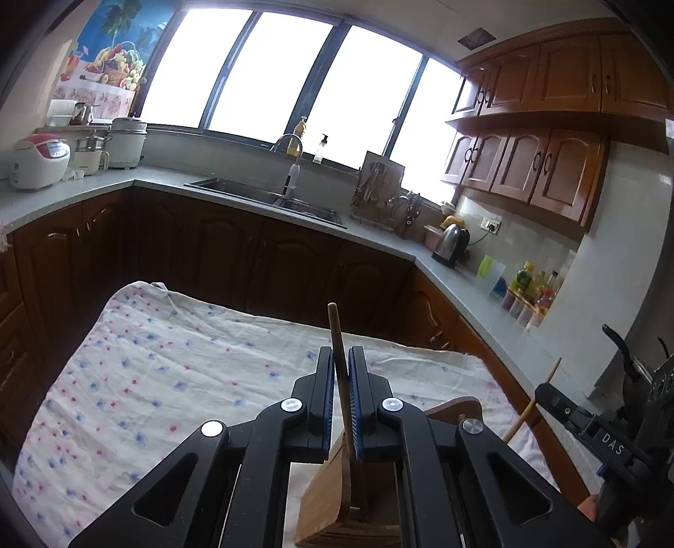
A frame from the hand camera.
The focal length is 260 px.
> Point to the white floral cloth, then give the depth in metres.
(168, 371), 0.245 metres
> In this picture, how far from the camera is the spot at (516, 417)? Give it in metres.
0.377
